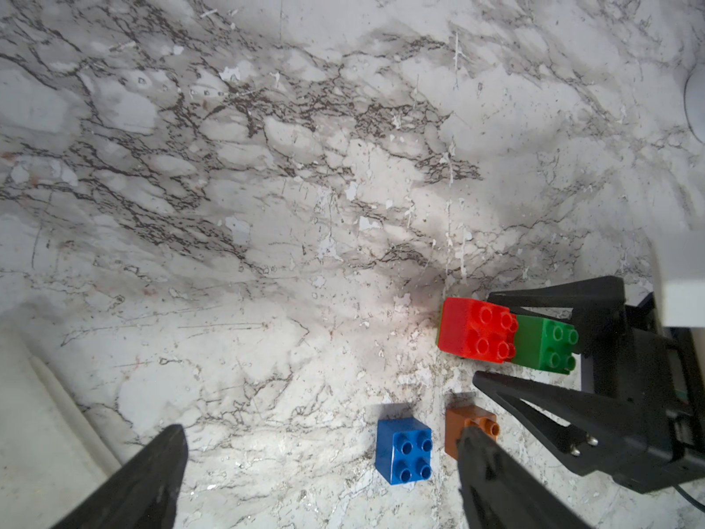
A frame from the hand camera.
the dark green brick located at x=546, y=345 horizontal offset from tool tip: right: 14.1 centimeters
the dark green brick located at x=546, y=345 distance along gripper axis: 8.2 centimeters
